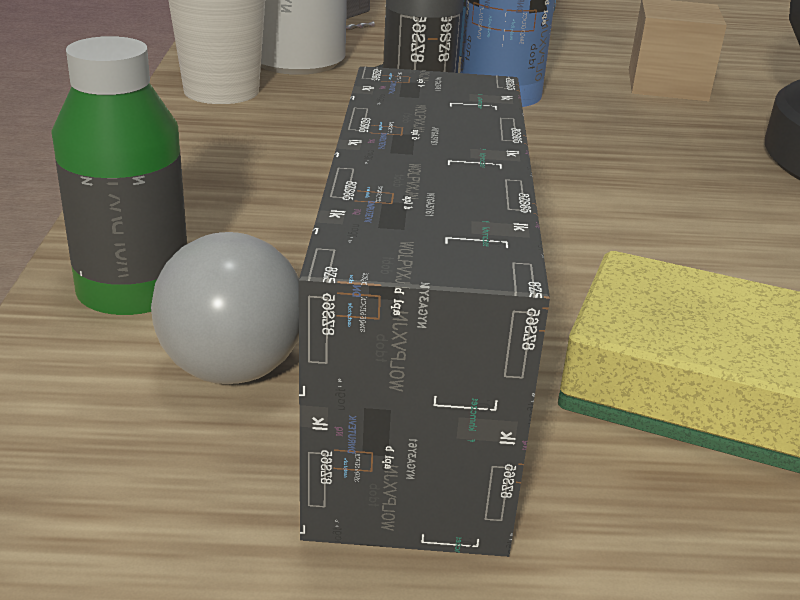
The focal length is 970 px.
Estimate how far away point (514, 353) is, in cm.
26.0
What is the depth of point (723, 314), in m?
0.367
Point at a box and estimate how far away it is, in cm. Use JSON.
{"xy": [421, 318], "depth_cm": 25.6}
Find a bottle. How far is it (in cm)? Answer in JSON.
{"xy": [117, 176], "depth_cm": 37.3}
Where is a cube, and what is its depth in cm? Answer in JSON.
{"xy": [676, 49], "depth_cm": 65.2}
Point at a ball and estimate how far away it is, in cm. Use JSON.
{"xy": [227, 308], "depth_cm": 33.4}
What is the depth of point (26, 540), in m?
0.298
